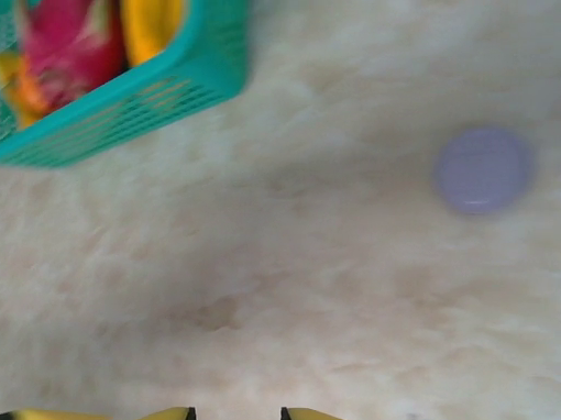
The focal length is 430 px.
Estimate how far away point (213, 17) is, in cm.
30.2
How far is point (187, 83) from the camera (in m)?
0.321
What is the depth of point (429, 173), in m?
0.267
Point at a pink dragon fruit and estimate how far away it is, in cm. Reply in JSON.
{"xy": [72, 41], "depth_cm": 38.8}
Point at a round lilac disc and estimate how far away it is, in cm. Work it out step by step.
Pixel: (484, 166)
Endpoints: (483, 128), (483, 212)
Span in pixels = 212 - 128 = 84 px
Physical span ≈ 4.7 cm
Depth = focal length × physical span / span in pixels = 430 × 4.7 / 84 = 24.1 cm
